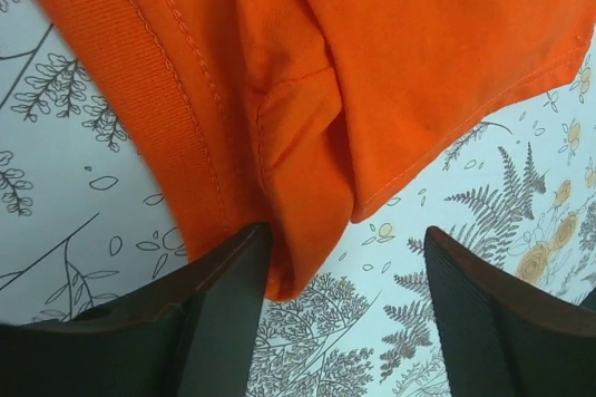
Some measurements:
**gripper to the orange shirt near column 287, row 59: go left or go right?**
Left

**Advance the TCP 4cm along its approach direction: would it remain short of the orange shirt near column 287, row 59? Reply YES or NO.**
NO

